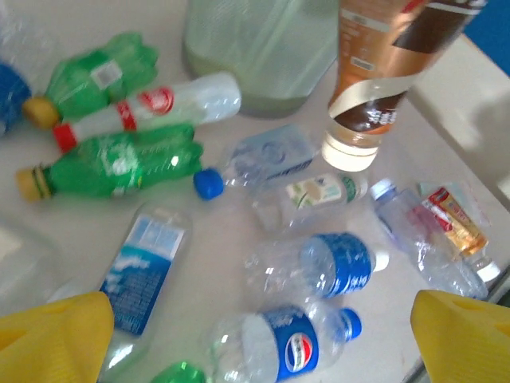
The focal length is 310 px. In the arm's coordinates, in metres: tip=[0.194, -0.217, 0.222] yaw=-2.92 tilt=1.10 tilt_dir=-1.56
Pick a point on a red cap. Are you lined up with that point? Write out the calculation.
Red cap: at (64, 137)
Where the gripper would land if lowered vertically: (170, 367)
Gap right in the image ~ -0.130 m
Gap up in the image ~ 0.188 m
Image right, in the arm's axes = (cos(yaw), sin(yaw)) = (cos(-2.92), sin(-2.92)) = (-0.976, -0.220)
Image up, in the arm's axes = (-sin(yaw), cos(yaw)) = (0.220, -0.976)
Move = gap right * image right + gap up * image up = -0.130 * (-0.976, -0.220) + 0.188 * (0.220, -0.976) = (0.168, -0.155) m
Goal = tip + move = (0.194, -0.217) + (0.168, -0.155) = (0.362, -0.372) m
Length of the move = sqrt(0.168**2 + (-0.155)**2) = 0.229 m
Lined up (within 0.02 m)? 0.229 >= 0.02, so no
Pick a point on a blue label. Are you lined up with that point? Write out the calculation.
Blue label: at (351, 262)
Where the gripper would land if lowered vertically: (170, 367)
Gap right in the image ~ 0.152 m
Gap up in the image ~ 0.091 m
Image right, in the arm's axes = (cos(yaw), sin(yaw)) = (cos(-2.92), sin(-2.92)) = (-0.976, -0.220)
Image up, in the arm's axes = (-sin(yaw), cos(yaw)) = (0.220, -0.976)
Move = gap right * image right + gap up * image up = 0.152 * (-0.976, -0.220) + 0.091 * (0.220, -0.976) = (-0.128, -0.122) m
Goal = tip + move = (0.194, -0.217) + (-0.128, -0.122) = (0.066, -0.339) m
Length of the move = sqrt((-0.128)**2 + (-0.122)**2) = 0.177 m
Lined up (within 0.02 m)? 0.177 >= 0.02, so no
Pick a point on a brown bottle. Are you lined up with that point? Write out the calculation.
Brown bottle: at (382, 64)
Where the gripper would land if lowered vertically: (170, 367)
Gap right in the image ~ 0.045 m
Gap up in the image ~ 0.101 m
Image right, in the arm's axes = (cos(yaw), sin(yaw)) = (cos(-2.92), sin(-2.92)) = (-0.976, -0.220)
Image up, in the arm's axes = (-sin(yaw), cos(yaw)) = (0.220, -0.976)
Move = gap right * image right + gap up * image up = 0.045 * (-0.976, -0.220) + 0.101 * (0.220, -0.976) = (-0.022, -0.108) m
Goal = tip + move = (0.194, -0.217) + (-0.022, -0.108) = (0.172, -0.325) m
Length of the move = sqrt((-0.022)**2 + (-0.108)**2) = 0.110 m
Lined up (within 0.02 m)? 0.110 >= 0.02, so no
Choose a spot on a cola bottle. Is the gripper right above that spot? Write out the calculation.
Cola bottle: at (279, 347)
Where the gripper would land if lowered vertically: (170, 367)
Gap right in the image ~ 0.075 m
Gap up in the image ~ 0.014 m
Image right, in the arm's axes = (cos(yaw), sin(yaw)) = (cos(-2.92), sin(-2.92)) = (-0.976, -0.220)
Image up, in the arm's axes = (-sin(yaw), cos(yaw)) = (0.220, -0.976)
Move = gap right * image right + gap up * image up = 0.075 * (-0.976, -0.220) + 0.014 * (0.220, -0.976) = (-0.070, -0.030) m
Goal = tip + move = (0.194, -0.217) + (-0.070, -0.030) = (0.124, -0.247) m
Length of the move = sqrt((-0.070)**2 + (-0.030)**2) = 0.076 m
Lined up (within 0.02 m)? 0.076 >= 0.02, so no
